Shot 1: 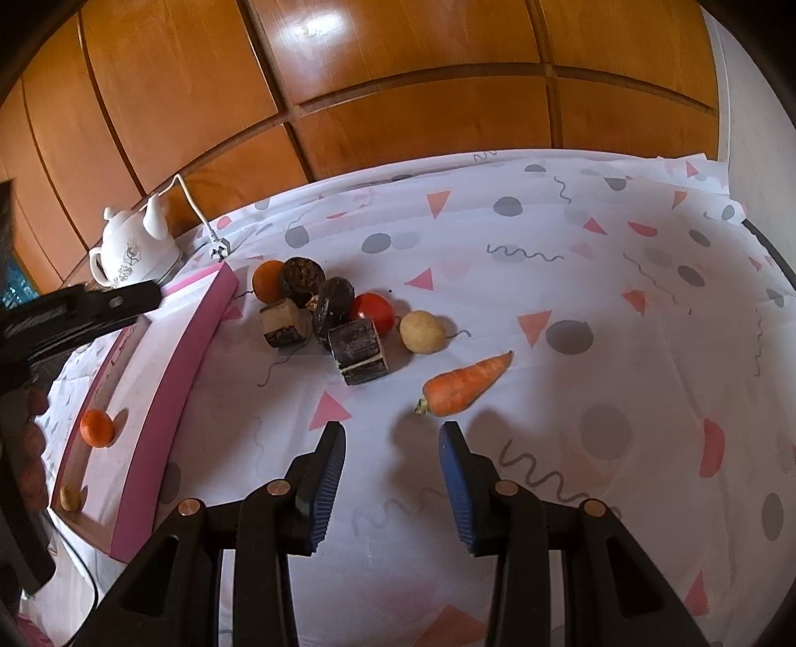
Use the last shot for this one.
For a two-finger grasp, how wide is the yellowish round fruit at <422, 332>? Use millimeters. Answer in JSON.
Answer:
{"value_mm": 27}
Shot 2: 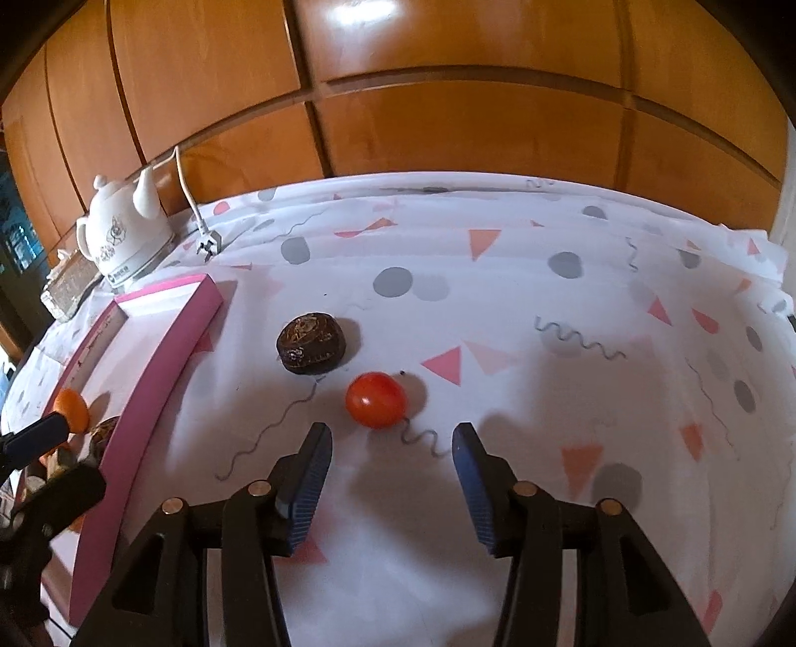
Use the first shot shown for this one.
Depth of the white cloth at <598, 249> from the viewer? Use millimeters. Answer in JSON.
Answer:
{"value_mm": 213}
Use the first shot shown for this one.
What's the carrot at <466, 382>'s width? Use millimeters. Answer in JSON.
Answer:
{"value_mm": 18}
